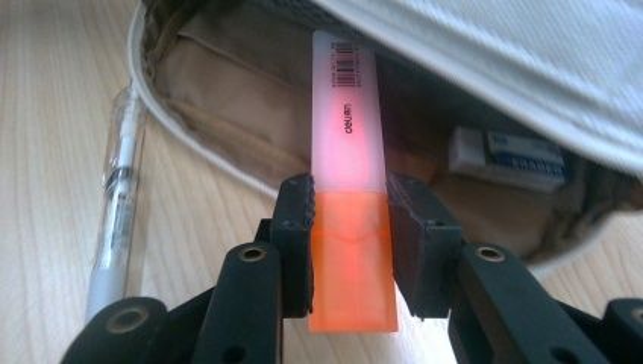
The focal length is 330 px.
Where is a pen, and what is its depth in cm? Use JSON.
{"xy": [108, 279], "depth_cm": 12.9}
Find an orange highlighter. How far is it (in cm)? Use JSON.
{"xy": [354, 299], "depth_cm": 7.4}
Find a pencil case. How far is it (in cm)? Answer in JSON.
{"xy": [469, 76], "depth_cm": 8.3}
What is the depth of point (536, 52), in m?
0.074
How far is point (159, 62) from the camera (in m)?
0.161
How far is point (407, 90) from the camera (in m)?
0.154
